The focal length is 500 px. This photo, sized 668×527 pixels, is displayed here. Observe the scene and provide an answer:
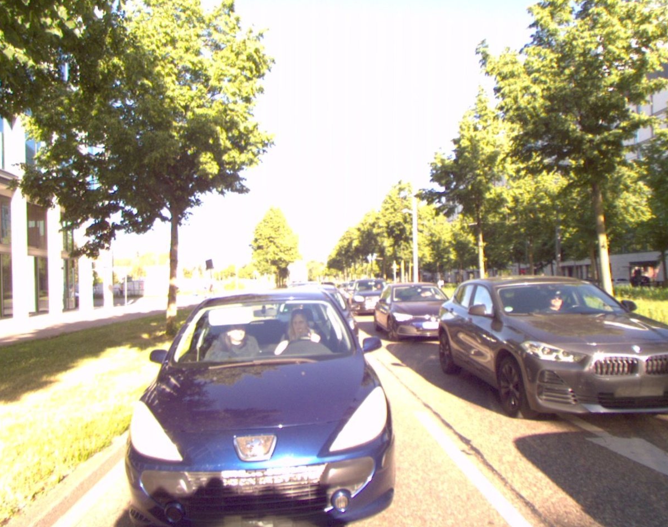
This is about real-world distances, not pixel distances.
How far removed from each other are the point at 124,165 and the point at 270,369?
943 centimetres

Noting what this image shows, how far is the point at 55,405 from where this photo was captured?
6479 millimetres

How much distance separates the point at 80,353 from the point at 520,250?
71001mm

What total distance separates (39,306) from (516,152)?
2836cm

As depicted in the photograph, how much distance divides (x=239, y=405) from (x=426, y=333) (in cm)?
879

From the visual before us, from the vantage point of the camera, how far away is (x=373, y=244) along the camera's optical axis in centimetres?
5732

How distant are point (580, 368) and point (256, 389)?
3.13m

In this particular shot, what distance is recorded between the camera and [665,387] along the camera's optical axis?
15.5 feet

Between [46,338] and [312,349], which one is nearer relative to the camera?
[312,349]

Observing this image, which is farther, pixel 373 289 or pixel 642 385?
pixel 373 289

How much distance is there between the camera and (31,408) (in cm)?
646

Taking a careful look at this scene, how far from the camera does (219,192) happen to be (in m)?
16.7

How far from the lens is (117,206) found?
46.6 ft

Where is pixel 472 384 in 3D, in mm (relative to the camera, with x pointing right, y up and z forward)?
(2122, -1893, 7934)

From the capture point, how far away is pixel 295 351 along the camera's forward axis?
4.75 meters

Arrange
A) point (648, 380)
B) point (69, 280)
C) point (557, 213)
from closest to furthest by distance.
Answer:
point (648, 380) < point (69, 280) < point (557, 213)

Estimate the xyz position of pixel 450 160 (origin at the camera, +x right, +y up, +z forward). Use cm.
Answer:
(556, 494, 2517)

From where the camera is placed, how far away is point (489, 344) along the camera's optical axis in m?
6.11

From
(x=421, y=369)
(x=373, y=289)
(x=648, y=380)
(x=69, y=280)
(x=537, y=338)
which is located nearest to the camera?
(x=648, y=380)

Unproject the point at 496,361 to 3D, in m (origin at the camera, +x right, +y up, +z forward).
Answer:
(1.80, -1.10, 5.74)

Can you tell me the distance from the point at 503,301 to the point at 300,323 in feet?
10.6

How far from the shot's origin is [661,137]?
26.3m

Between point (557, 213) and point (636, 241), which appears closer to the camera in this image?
point (557, 213)
